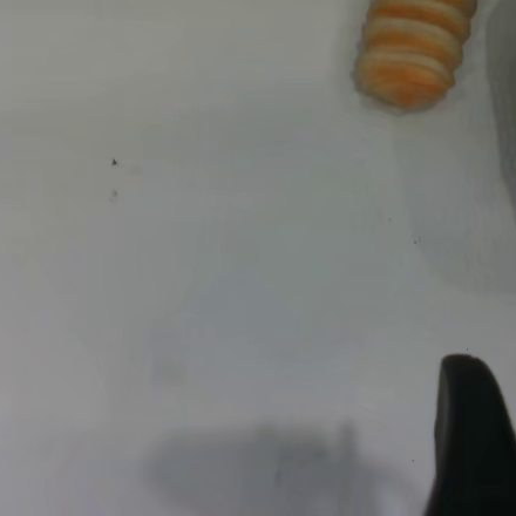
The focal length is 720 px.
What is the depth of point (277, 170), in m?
0.451
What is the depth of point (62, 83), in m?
0.461
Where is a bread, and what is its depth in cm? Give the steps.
Location: (418, 24)
Edge pixels: (367, 10), (466, 37)
Apparent size = √((466 - 367)² + (37 - 10)²) = 103 px
Actual size ≈ 6.4 cm
Depth = focal length · actual size / apparent size = 720 · 6.4 / 103 = 44.7 cm
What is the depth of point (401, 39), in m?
0.437
